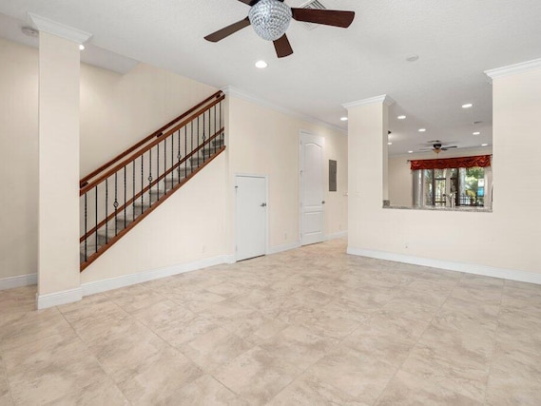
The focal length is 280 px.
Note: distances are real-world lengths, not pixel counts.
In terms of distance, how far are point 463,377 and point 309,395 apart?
3.39 ft

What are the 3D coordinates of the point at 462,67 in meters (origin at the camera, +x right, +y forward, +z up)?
(2.72, 3.98, 1.93)

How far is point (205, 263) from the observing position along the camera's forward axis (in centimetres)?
462

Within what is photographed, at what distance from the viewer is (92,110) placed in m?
4.26

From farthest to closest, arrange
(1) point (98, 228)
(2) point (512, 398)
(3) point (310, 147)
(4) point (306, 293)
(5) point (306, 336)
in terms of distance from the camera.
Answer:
1. (3) point (310, 147)
2. (1) point (98, 228)
3. (4) point (306, 293)
4. (5) point (306, 336)
5. (2) point (512, 398)

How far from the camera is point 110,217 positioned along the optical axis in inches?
148

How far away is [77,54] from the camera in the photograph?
314 centimetres

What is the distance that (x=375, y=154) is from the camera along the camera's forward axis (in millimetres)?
5302

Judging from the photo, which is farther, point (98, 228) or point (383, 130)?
point (383, 130)

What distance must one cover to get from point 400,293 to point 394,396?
6.40 ft

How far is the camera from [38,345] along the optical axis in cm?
216

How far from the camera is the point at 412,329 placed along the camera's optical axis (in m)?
2.46

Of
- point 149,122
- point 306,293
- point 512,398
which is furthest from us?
point 149,122

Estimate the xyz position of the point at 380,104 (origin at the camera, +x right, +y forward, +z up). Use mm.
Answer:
(2061, 5218, 1852)

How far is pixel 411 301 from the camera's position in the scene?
3.12m

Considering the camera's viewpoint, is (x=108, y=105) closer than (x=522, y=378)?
No

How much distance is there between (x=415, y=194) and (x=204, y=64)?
11023mm

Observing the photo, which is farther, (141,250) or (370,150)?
(370,150)

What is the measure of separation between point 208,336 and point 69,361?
0.99 m

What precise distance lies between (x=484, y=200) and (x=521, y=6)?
9953 millimetres

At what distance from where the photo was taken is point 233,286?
3.62 metres

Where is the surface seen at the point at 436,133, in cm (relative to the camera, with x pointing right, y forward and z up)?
(489, 823, 204)

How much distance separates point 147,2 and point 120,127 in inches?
95.4
